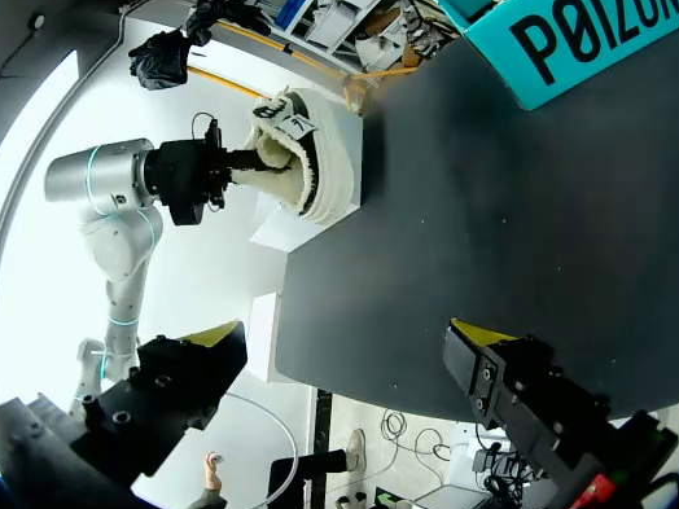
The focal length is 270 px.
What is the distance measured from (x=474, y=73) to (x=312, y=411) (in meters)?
1.916

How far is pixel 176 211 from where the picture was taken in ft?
0.906

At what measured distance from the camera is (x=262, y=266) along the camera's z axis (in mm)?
1725

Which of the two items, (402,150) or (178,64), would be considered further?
(178,64)

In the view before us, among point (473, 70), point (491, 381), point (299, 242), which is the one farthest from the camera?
point (299, 242)

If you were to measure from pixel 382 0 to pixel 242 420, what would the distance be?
3506mm

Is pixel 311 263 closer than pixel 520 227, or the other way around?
pixel 520 227

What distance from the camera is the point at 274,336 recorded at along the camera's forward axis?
1.220m

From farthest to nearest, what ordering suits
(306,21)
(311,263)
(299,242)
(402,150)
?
(306,21), (299,242), (311,263), (402,150)

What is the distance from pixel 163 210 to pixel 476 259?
1.714 m

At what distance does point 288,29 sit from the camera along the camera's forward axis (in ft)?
5.616

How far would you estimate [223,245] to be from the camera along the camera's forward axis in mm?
1613

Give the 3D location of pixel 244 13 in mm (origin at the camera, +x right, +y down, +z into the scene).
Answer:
(-723, -1724, 1311)

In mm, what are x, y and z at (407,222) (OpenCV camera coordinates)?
(113, -53, 443)

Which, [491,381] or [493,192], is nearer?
[491,381]

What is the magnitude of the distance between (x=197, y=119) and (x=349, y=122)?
5.167ft

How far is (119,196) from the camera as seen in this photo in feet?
0.824

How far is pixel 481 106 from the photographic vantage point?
34.1 cm

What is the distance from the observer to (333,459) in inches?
46.63

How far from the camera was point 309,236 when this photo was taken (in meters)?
0.736

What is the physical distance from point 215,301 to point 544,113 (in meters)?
1.703

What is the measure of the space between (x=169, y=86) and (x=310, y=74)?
1.308 meters

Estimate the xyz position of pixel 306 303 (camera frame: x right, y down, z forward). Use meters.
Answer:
(-0.084, 0.125, 0.682)
